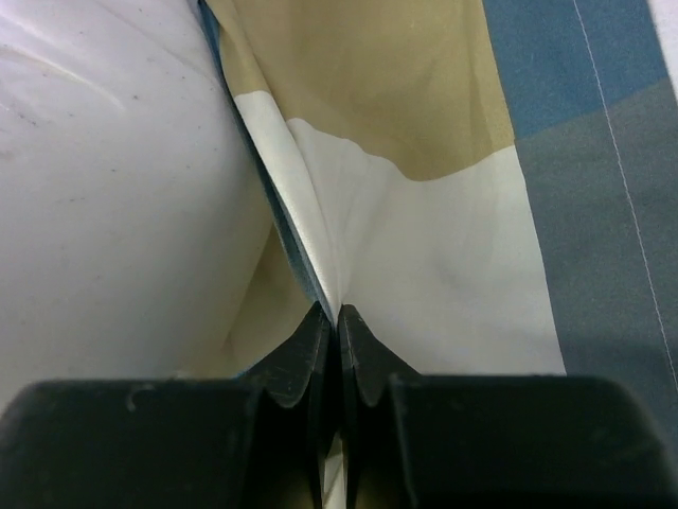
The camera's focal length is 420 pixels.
**In this picture, how far from the camera is point x=199, y=173?**
around 16.8 centimeters

**Next: the thin blue-tan-cream blocked fabric pillowcase at x=445, y=266 or point x=273, y=368, which is closer to the camera?**
point x=273, y=368

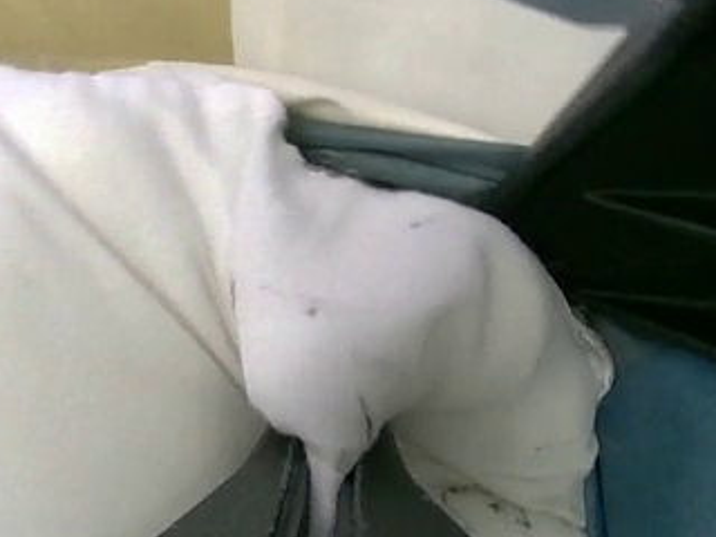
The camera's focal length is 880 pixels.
**In this picture, how far from the camera is point x=211, y=497?**
around 9.9 centimeters

**Next: point x=430, y=515 or point x=636, y=296, which is closer to the camera?**
point x=430, y=515

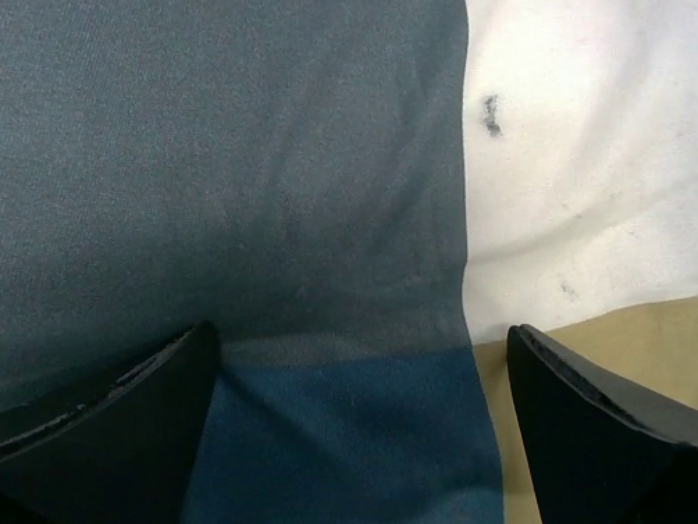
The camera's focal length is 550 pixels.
**In this picture, how far from the camera is the pillowcase at x=218, y=141?**
around 13.0 centimeters

**Next: point x=620, y=488 or point x=371, y=457, which is closer to the camera?**
point x=620, y=488

